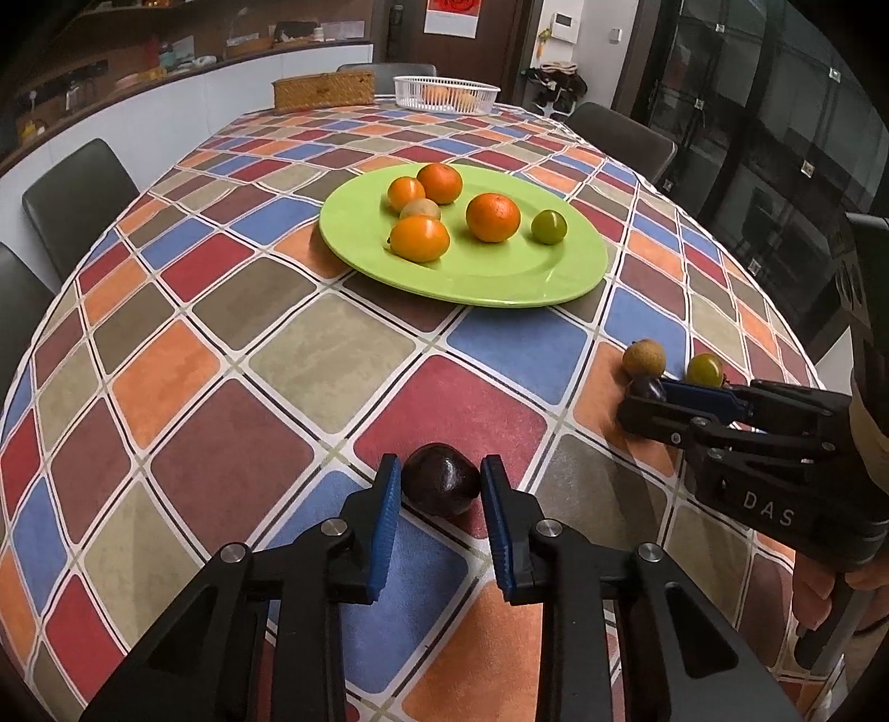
Q: 6 cm wide hole, the dark plum pass or not
(yes/no)
A: Yes.
Q: Please determine how far apart the dark plum seen at (442, 486) and the bench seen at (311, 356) are.
A: Measured in 3D, the distance from the dark plum to the bench is 9.8 cm.
Q: Depth reading at the dark plum?
A: The dark plum appears at a camera distance of 11.6 cm.
Q: How far off is the bench from whoever took this picture?
A: The z-distance from the camera to the bench is 16.7 cm.
